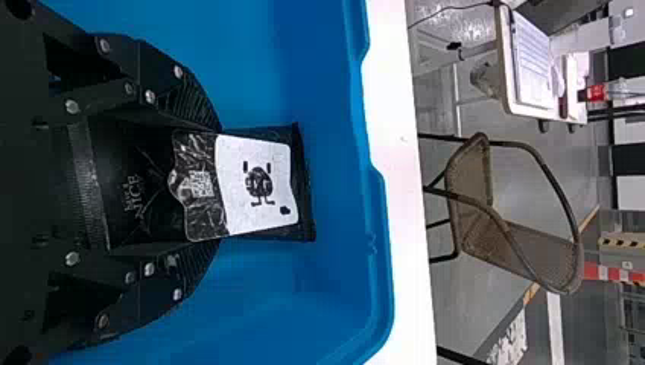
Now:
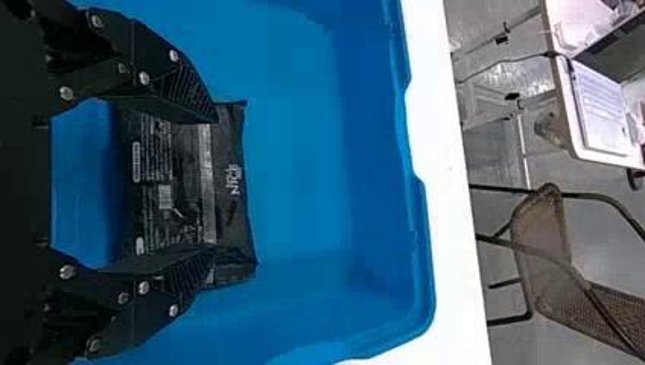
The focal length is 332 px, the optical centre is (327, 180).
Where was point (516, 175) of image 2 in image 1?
[449, 122]
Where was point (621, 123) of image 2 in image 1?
[547, 77]
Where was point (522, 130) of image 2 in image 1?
[457, 76]
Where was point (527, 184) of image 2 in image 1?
[458, 131]
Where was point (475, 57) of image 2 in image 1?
out of view
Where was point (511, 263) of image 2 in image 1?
[444, 208]
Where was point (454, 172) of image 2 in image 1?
[406, 143]
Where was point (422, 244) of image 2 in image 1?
[380, 247]
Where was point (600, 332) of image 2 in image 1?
[510, 264]
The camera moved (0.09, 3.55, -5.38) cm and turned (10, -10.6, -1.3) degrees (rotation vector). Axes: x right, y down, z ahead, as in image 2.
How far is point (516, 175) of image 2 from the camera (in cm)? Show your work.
Same point in image 1: (449, 122)
Lens distortion: small
Corrected for the turn = (449, 122) rotated by (-10, 10.6, 1.3) degrees = (523, 182)
Shift in x = 523 - 516 = 7 px, too small to triangulate
Depth by eye ~ 205.5 cm
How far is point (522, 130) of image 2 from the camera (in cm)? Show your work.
Same point in image 1: (457, 76)
Lens distortion: small
Corrected for the turn = (457, 76) rotated by (-10, 10.6, 1.3) degrees = (529, 134)
Shift in x = 529 - 522 = 7 px, too small to triangulate
Depth by eye ~ 212.5 cm
